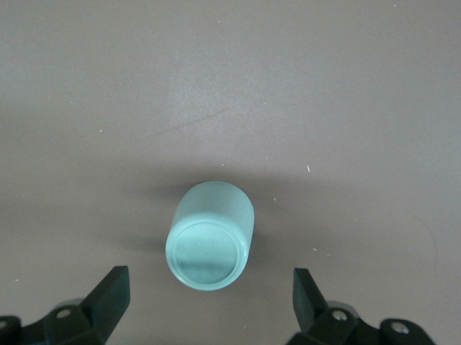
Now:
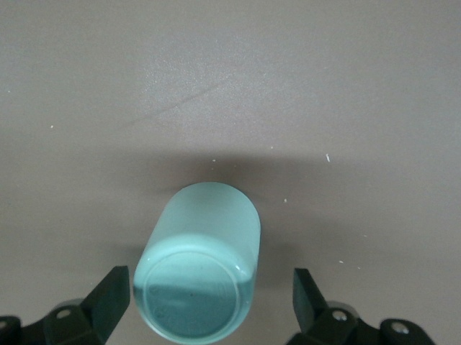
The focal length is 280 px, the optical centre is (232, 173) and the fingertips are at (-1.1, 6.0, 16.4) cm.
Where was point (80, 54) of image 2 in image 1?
[128, 78]
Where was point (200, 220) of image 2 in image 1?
[214, 205]
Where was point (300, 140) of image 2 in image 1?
[288, 154]
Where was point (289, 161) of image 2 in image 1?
[280, 169]
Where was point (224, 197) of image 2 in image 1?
[231, 191]
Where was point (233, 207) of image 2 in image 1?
[237, 199]
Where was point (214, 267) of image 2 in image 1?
[224, 235]
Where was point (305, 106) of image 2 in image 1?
[293, 129]
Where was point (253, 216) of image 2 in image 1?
[250, 208]
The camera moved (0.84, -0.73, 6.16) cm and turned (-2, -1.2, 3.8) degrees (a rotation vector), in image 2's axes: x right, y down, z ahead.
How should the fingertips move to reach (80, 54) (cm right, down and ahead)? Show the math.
Same point in image 1: (128, 78)
Lens distortion: small
Without the rotation = (128, 78) rotated by (2, 1.2, -3.8) degrees = (127, 75)
Parallax in x = 127 - 80 = 47 px
Pixels from centre = 127 - 232 = -105 px
Depth = (focal length · move right - pixels from centre · move ahead) / parallax = (280 · 0.84 - (-105) · 6.16) / 47 = (235.2 - (-646.8)) / 47 = 882 / 47 = 18.8 cm
Right of the camera = (x - centre x) · depth / focal length = (80 - 232) · 18.8 / 280 = -10.2 cm
Down from the camera = (y - centre y) · depth / focal length = (54 - 173) · 18.8 / 280 = -8.0 cm
From the fingertips = (right, down, depth) - fingertips = (-10.2, -8.0, 18.8) - (-1.1, 6.0, 16.4) = (-9.1, -14.0, 2.4) cm
Between the fingers? no
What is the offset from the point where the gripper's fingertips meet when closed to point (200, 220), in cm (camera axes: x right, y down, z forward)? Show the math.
Same point in image 1: (214, 205)
Lens distortion: small
Without the rotation = (214, 205) rotated by (2, 1.2, -3.8) degrees = (222, 196)
Parallax in y = 196 - 220 = -24 px
Pixels from centre = 196 - 173 = 23 px
Depth = (focal length · move down - pixels from centre · move ahead) / parallax = (280 · (-0.73) - 23 · 6.16) / (-24) = (-204.4 - 141.68) / (-24) = -346.08 / (-24) = 14.4 cm
Right of the camera = (x - centre x) · depth / focal length = (200 - 232) · 14.4 / 280 = -1.6 cm
Down from the camera = (y - centre y) · depth / focal length = (220 - 173) · 14.4 / 280 = 2.4 cm
From the fingertips = (right, down, depth) - fingertips = (-1.6, 2.4, 14.4) - (-1.1, 6.0, 16.4) = (-0.5, -3.6, -2.0) cm
Between the fingers? no
